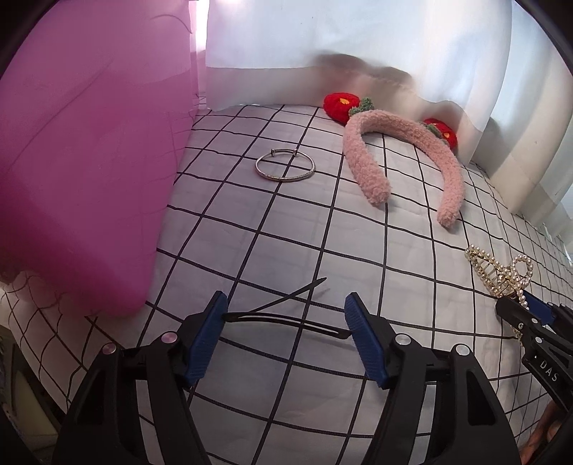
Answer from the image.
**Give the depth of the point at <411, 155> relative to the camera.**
22.7 centimeters

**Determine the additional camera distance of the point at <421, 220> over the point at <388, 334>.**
9.3 centimeters

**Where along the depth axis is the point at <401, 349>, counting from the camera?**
6.7 centimeters

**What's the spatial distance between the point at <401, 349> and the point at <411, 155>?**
24.2 centimeters

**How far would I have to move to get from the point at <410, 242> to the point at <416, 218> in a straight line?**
3.0 centimeters

